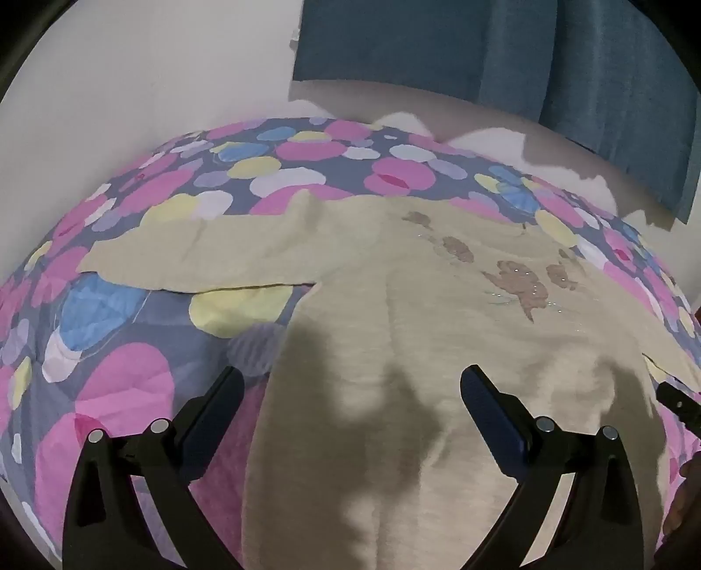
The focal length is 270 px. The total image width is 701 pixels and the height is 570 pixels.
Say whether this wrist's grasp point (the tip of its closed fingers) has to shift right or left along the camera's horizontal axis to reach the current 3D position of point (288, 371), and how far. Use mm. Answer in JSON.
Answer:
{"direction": "left", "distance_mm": 43}

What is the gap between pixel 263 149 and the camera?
0.502 m

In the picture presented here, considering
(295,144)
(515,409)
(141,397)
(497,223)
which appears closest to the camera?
(515,409)

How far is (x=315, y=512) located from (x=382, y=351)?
124 millimetres

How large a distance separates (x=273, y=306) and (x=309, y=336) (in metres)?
0.048

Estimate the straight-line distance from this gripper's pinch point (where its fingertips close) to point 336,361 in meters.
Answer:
0.059

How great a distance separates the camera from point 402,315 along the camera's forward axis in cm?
22.5

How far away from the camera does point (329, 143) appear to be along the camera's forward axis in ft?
1.791

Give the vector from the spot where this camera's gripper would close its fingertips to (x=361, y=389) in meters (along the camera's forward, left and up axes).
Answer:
(0.041, -0.007, -0.031)

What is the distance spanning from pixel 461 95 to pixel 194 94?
825mm

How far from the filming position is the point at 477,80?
41.7cm

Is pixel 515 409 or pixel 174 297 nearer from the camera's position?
pixel 515 409

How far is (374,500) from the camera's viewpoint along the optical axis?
118 millimetres

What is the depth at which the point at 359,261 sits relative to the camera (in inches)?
10.75

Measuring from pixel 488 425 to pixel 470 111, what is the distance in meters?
0.796

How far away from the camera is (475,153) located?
2.101 feet

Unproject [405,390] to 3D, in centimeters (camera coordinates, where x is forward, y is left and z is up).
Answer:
(17.4, -3.7, -6.8)

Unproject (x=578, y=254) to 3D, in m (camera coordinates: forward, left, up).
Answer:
(0.353, -0.413, 0.069)

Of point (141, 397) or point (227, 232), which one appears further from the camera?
point (227, 232)

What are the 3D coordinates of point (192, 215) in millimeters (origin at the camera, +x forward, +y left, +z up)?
(324, 227, 109)

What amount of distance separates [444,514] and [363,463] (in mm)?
62

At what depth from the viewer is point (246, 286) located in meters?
0.237

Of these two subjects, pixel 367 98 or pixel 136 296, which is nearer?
pixel 136 296

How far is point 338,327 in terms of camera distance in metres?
0.209

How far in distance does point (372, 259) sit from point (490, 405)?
0.214 meters

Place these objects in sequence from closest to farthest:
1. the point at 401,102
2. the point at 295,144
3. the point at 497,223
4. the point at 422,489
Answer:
the point at 422,489
the point at 497,223
the point at 295,144
the point at 401,102

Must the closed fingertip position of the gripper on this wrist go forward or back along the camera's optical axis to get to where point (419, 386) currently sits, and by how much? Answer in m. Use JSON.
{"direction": "forward", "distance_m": 0.047}
